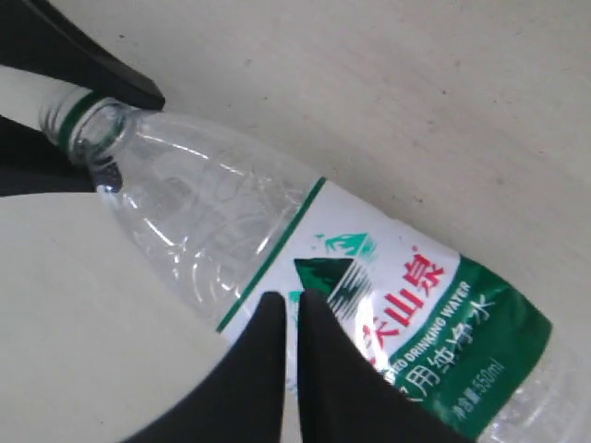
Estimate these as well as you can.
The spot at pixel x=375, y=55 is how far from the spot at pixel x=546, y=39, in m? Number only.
0.064
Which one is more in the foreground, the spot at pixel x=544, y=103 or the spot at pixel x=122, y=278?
spot at pixel x=544, y=103
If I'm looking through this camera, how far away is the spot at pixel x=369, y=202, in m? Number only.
0.195
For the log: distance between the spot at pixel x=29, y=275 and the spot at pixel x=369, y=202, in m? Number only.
0.183
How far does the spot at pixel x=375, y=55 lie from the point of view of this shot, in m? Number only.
0.192
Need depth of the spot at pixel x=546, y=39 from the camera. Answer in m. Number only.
0.175
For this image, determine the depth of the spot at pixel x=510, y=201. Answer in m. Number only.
0.180
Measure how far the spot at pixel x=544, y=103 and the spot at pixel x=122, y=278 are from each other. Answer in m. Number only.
0.203
